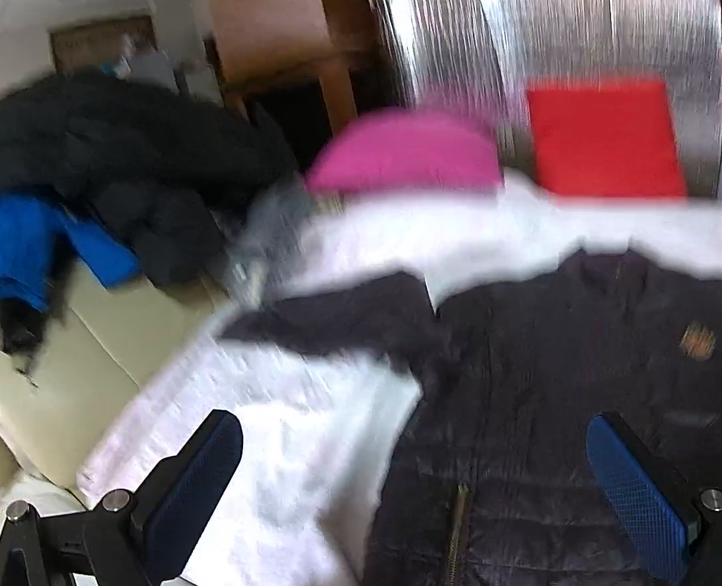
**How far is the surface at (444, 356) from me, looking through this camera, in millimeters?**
435 millimeters

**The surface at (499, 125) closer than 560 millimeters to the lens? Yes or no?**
no

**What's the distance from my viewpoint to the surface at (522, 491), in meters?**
0.297 meters

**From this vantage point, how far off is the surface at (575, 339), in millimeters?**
429 millimeters

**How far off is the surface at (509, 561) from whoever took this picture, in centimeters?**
25.2 centimeters

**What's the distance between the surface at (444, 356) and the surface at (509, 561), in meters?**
0.233 meters

